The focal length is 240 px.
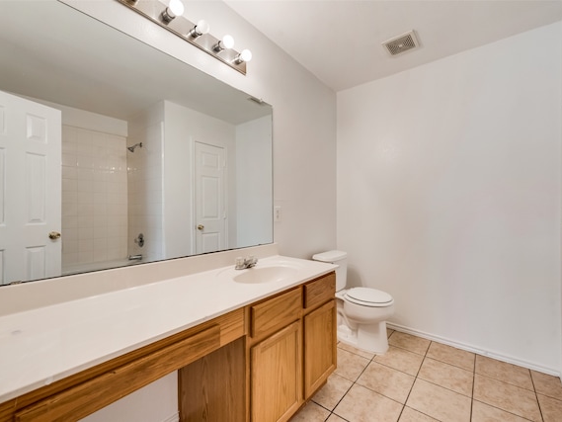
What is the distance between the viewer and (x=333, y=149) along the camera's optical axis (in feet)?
8.56

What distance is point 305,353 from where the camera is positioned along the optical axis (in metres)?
1.30

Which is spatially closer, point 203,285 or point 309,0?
point 203,285

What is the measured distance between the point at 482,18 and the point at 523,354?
240cm

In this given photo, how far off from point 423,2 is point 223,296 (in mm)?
2066

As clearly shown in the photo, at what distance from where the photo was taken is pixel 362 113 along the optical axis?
2477mm

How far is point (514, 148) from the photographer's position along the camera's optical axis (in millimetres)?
1736

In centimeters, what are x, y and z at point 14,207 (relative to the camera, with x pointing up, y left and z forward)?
(1, 94, 91)

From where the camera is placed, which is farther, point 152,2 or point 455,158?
point 455,158

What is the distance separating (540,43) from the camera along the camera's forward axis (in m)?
1.63

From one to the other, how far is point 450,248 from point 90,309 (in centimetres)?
239

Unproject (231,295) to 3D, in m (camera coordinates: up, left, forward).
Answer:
(-0.35, 0.20, 1.04)

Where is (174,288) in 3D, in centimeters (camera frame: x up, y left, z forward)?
(-35, 48, 113)

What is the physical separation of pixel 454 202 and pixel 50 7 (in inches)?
104

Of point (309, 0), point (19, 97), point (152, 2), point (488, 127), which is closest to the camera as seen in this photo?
point (19, 97)

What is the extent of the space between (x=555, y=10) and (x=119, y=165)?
275 centimetres

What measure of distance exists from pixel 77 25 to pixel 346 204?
7.55 ft

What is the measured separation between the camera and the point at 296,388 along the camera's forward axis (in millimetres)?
1259

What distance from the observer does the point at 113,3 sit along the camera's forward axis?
3.69ft

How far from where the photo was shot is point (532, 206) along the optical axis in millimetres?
1675

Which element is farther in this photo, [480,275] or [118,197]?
[480,275]

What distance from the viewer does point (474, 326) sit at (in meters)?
1.90

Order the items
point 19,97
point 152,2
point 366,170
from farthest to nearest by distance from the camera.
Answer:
point 366,170 > point 152,2 > point 19,97
